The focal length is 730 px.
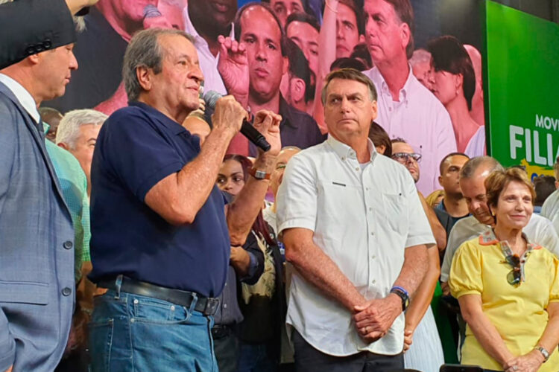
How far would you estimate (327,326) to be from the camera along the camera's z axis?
2637mm

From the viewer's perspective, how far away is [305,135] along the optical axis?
479 cm

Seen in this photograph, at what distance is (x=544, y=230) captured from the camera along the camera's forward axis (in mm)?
3820

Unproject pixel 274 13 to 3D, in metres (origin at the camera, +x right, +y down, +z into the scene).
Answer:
(-0.03, -1.11, 4.73)

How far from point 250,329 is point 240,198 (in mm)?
673

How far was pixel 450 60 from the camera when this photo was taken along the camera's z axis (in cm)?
615

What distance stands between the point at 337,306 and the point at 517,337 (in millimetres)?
1091

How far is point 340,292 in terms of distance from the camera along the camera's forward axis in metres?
2.61

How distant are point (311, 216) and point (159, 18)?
181 centimetres

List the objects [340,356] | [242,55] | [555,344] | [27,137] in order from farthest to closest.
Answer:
1. [242,55]
2. [555,344]
3. [340,356]
4. [27,137]

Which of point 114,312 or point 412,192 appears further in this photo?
point 412,192

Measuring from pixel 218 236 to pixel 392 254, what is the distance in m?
1.06

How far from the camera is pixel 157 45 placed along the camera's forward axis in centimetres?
212

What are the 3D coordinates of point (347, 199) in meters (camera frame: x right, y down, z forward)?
(0.26, 0.05, 2.81)

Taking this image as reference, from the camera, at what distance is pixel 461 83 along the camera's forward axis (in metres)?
6.21

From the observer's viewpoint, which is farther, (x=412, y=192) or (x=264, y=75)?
(x=264, y=75)

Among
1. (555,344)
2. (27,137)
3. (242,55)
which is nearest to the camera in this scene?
(27,137)

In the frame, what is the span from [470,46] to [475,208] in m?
2.95

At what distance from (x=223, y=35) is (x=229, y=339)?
7.35ft

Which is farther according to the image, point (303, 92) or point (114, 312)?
point (303, 92)

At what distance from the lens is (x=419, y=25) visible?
5.93m

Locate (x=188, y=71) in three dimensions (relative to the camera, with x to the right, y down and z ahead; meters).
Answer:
(-0.26, -0.33, 2.12)

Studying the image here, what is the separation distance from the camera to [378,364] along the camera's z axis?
2.64 meters
